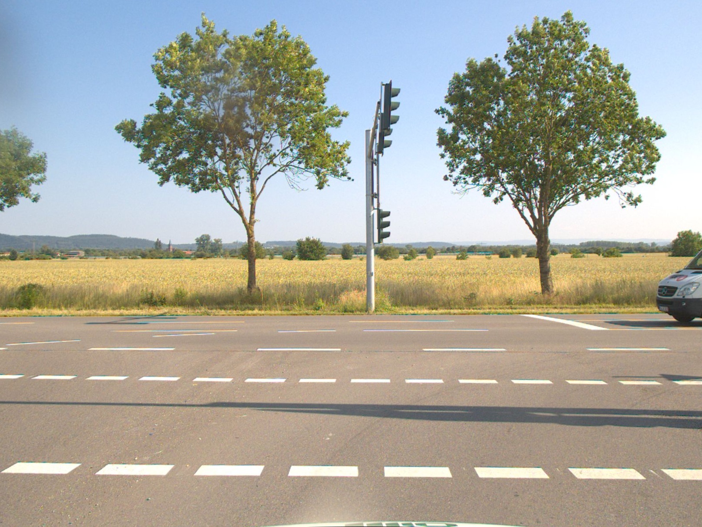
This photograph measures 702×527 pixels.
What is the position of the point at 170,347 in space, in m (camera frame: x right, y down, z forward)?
(-3.37, 1.49, 13.32)

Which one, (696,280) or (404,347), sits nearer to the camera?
(404,347)

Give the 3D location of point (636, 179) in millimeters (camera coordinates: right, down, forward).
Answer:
(13308, -3736, 32783)

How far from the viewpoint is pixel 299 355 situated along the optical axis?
11.8 meters

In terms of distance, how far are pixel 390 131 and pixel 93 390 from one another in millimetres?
15282

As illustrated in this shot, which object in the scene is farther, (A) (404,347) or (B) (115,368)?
(A) (404,347)

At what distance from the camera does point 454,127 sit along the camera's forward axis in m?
36.9

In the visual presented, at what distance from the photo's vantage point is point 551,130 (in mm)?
31459

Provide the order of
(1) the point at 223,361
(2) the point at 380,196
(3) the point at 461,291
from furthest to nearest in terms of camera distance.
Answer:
(3) the point at 461,291 > (2) the point at 380,196 > (1) the point at 223,361

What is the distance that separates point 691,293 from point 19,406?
1592 centimetres

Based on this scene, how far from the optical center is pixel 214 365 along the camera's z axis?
10.6 meters

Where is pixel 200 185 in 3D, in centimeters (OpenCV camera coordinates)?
(-784, -385, 3713)

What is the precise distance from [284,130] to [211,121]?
576 centimetres

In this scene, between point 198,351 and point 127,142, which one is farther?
point 127,142

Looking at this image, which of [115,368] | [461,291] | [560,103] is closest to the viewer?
[115,368]

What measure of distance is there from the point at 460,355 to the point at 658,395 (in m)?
4.12

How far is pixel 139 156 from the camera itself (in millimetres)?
31319

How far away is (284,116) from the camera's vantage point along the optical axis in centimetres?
3663

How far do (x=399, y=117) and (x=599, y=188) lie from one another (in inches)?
834

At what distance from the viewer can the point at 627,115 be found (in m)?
32.3

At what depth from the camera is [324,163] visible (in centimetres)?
3341

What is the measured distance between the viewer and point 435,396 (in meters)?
8.08

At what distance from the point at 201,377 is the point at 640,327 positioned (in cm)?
1185
